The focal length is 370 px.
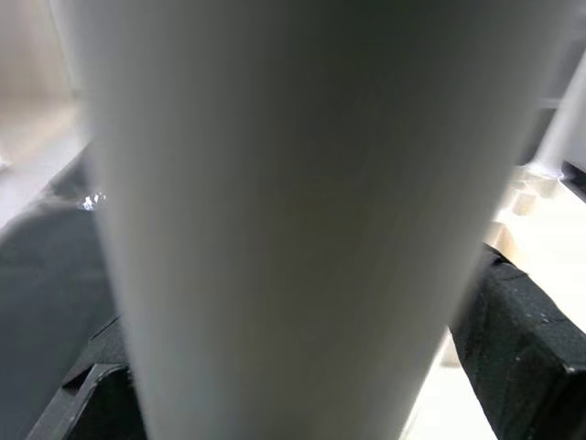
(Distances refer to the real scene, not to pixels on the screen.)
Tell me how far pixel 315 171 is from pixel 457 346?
0.061m

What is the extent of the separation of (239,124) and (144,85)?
0.012 m

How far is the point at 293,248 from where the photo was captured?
0.144ft

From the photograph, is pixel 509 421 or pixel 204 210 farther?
pixel 509 421

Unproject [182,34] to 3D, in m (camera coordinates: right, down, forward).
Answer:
(-0.012, -0.019, 0.039)

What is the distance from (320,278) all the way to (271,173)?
1.4cm

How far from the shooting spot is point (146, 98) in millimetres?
42

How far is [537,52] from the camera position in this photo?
1.61 inches

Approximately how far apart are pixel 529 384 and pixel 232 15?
0.068 meters

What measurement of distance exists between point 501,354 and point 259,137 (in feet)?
0.190

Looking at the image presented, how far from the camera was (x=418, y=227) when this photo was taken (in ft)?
0.144

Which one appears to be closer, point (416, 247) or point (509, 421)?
point (416, 247)

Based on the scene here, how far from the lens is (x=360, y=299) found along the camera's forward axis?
0.154ft

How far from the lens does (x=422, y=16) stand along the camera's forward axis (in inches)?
1.41

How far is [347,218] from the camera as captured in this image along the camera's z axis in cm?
4.2

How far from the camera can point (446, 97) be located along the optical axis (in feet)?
0.125

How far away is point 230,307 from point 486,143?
0.121 feet

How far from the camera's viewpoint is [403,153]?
0.040 m

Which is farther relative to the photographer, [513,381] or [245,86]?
[513,381]

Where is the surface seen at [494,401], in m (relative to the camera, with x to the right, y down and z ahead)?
(0.037, 0.034, 0.069)

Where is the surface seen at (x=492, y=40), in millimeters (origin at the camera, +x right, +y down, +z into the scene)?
(20, -18, 37)
